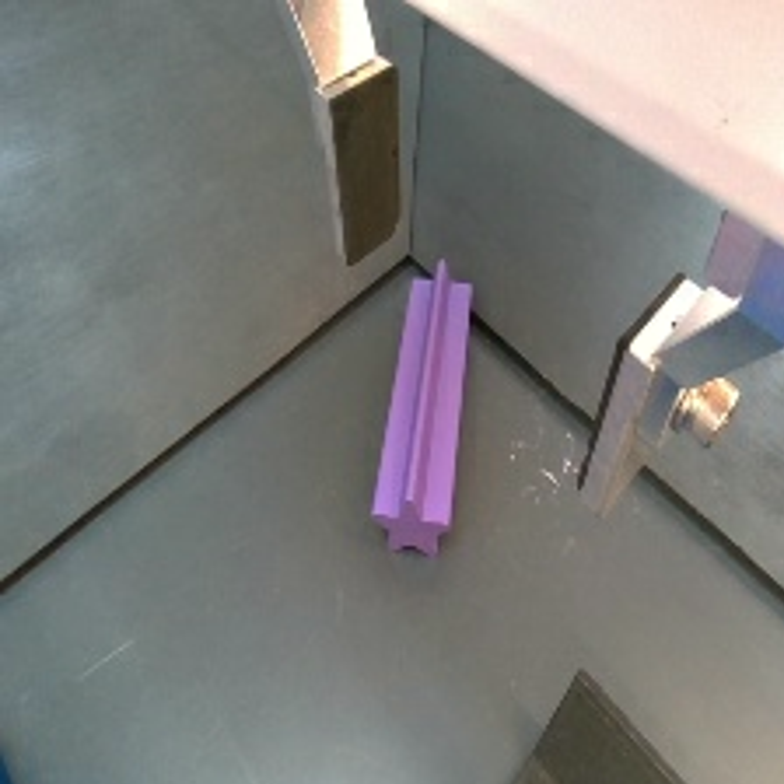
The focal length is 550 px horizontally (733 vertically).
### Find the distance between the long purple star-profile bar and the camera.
29.2 cm.

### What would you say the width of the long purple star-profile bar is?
4.0 cm.

